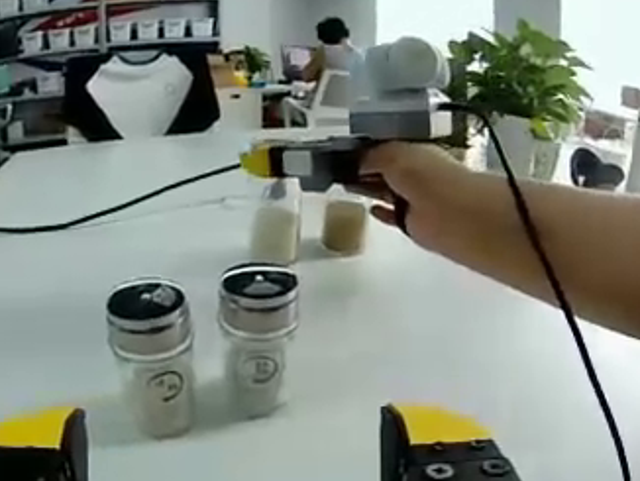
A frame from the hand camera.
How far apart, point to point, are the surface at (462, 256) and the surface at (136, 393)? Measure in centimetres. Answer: 22.2 cm
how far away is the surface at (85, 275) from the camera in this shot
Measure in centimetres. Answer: 37.8 cm
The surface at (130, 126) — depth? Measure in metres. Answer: 1.089 m
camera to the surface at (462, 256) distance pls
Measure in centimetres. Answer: 27.3 cm
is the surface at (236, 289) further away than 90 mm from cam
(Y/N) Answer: Y
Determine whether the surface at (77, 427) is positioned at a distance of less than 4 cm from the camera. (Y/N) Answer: N
